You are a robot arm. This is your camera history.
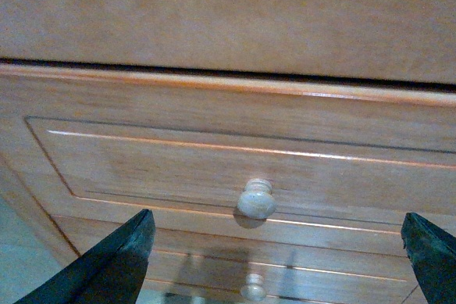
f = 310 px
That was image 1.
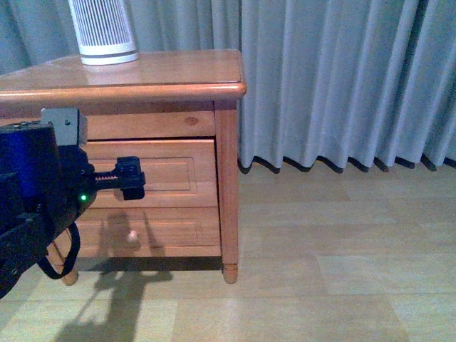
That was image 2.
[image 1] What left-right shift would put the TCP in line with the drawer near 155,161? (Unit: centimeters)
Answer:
Just about 6.5 cm left.
